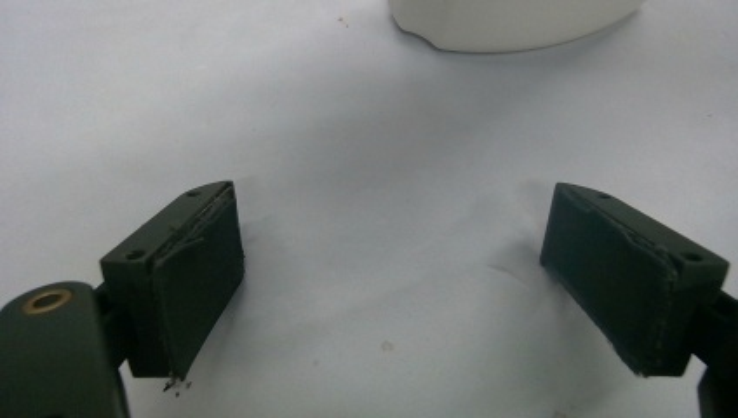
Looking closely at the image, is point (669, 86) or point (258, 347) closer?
point (258, 347)

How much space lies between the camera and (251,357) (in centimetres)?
9.3

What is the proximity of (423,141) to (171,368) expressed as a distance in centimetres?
9.0

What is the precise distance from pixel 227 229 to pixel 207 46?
0.280 feet

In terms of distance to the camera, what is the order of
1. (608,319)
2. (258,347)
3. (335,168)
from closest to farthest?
(608,319) → (258,347) → (335,168)

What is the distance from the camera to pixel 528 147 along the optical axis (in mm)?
119

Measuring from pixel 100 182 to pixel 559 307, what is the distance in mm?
136

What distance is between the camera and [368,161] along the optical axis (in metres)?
0.12

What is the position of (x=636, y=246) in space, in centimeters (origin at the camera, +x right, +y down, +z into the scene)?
(4.8, 0.7, 6.7)

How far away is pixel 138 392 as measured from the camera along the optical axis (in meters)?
0.09

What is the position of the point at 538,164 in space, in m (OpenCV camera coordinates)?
(0.052, -0.014, 0.117)

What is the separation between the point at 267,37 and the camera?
0.450 ft

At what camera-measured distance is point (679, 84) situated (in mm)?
130

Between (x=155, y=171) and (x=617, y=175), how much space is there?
14.1cm

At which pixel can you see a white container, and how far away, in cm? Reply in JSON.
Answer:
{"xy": [514, 20], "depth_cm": 14.1}

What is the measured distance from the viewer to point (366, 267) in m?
0.10

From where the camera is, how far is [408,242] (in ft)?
0.35

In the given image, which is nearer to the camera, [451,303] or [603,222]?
[603,222]
